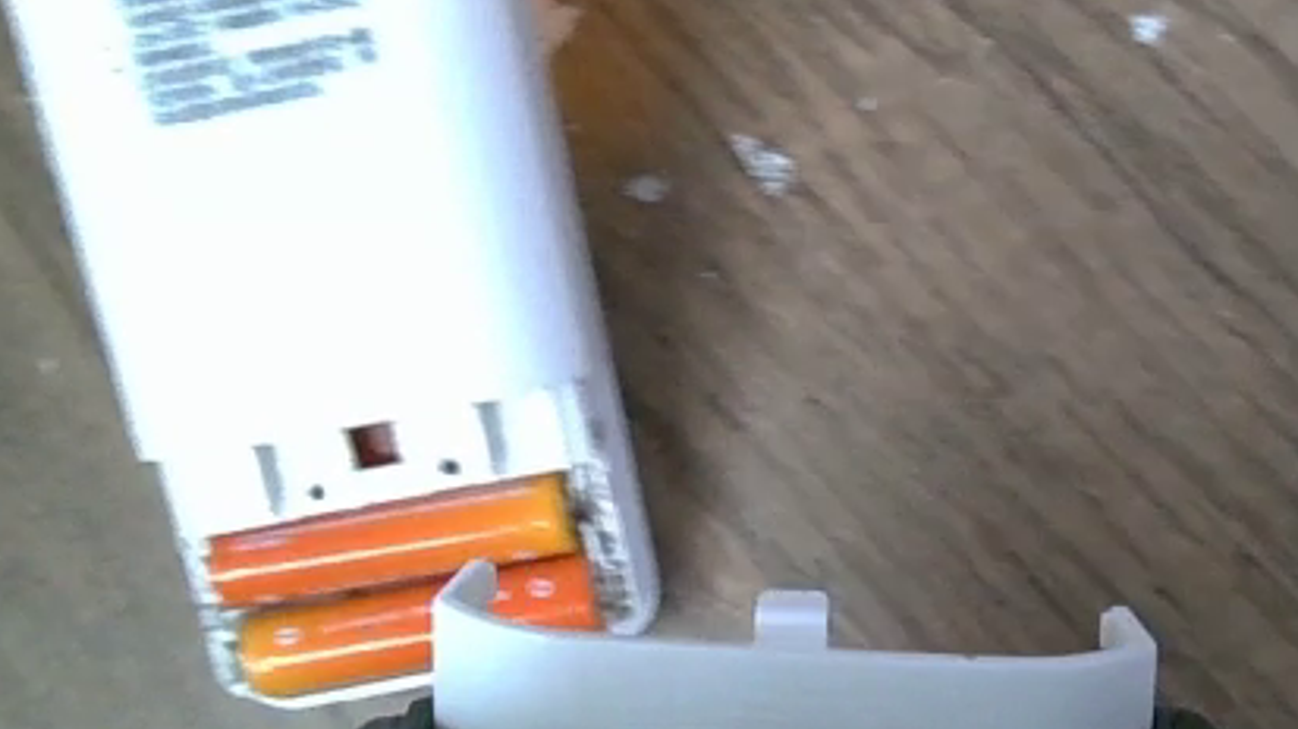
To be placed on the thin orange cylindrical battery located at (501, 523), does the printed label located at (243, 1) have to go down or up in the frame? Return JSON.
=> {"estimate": "down"}
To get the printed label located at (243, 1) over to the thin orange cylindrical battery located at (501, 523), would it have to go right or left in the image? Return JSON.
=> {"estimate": "right"}
